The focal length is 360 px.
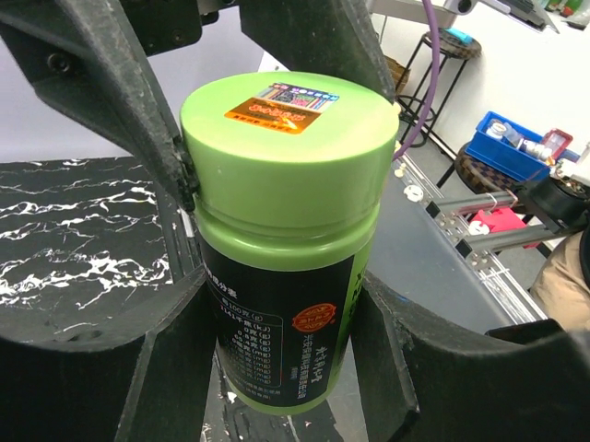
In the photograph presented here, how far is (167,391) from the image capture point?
7.9cm

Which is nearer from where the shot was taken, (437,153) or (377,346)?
(377,346)

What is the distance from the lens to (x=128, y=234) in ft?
1.848

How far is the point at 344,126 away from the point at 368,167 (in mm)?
11

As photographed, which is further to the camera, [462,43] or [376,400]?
[462,43]

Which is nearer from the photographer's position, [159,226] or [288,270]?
[288,270]

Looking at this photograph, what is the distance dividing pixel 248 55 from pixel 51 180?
41.1cm

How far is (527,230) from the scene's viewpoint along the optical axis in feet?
2.591

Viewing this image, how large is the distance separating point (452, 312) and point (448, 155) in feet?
7.089

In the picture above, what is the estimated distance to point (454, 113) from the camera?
247.0 cm

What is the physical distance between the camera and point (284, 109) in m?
0.079

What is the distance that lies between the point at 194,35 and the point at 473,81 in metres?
2.641

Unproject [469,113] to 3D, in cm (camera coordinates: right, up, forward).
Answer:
(120.2, 73.1, 237.3)

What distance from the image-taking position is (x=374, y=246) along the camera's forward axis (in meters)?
0.673

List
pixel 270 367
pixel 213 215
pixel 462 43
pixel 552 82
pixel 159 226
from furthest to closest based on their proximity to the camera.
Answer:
pixel 462 43
pixel 552 82
pixel 159 226
pixel 270 367
pixel 213 215

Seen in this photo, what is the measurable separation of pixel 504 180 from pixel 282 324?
1.253 m

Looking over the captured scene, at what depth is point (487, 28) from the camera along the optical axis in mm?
2175

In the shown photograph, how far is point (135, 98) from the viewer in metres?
0.069

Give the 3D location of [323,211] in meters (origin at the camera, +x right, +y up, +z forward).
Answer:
(0.007, 0.002, 0.070)

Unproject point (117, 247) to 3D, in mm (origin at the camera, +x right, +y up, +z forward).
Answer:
(-258, -35, 542)

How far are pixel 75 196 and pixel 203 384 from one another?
0.586 metres

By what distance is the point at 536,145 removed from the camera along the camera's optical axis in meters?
1.109

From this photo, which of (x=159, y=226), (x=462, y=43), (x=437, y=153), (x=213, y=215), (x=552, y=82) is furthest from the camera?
(x=437, y=153)
